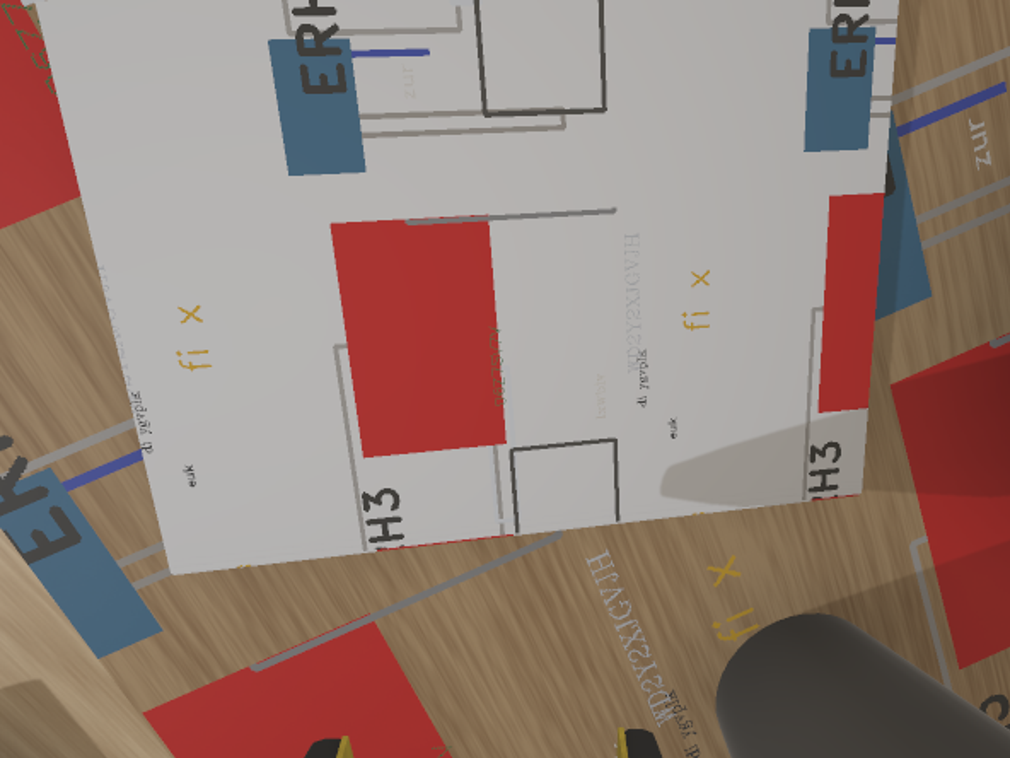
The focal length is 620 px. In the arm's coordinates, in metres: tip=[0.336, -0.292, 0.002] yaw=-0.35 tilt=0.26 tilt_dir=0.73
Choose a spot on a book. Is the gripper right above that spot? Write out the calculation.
Book: at (480, 258)
Spot straight below the gripper: (473, 539)
Offset right in the image ≈ 0.005 m
Offset up in the image ≈ 0.073 m
Image right, in the arm's axes = (cos(yaw), sin(yaw)) = (cos(-0.35), sin(-0.35)) = (0.939, -0.343)
Image up, in the arm's axes = (-sin(yaw), cos(yaw)) = (0.343, 0.939)
Move = offset right × image right + offset up × image up = 0.005 × (0.939, -0.343) + 0.073 × (0.343, 0.939) = (0.030, 0.067) m
New position = tip + move = (0.336, -0.292) + (0.030, 0.067) = (0.366, -0.225) m
Distance to move = √(0.030² + 0.067²) = 0.073 m
Lined up (within 0.02 m)? 0.073 ≥ 0.02, so no
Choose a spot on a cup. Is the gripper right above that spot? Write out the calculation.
Cup: at (872, 736)
Spot straight below the gripper: (473, 539)
Offset right in the image ≈ 0.084 m
Offset up in the image ≈ -0.029 m
Image right, in the arm's axes = (cos(yaw), sin(yaw)) = (cos(-0.35), sin(-0.35)) = (0.939, -0.343)
Image up, in the arm's axes = (-sin(yaw), cos(yaw)) = (0.343, 0.939)
Move = offset right × image right + offset up × image up = 0.084 × (0.939, -0.343) + (-0.029) × (0.343, 0.939) = (0.069, -0.056) m
New position = tip + move = (0.336, -0.292) + (0.069, -0.056) = (0.405, -0.348) m
Distance to move = √(0.069² + (-0.056)²) = 0.089 m
Lined up (within 0.02 m)? 0.089 ≥ 0.02, so no
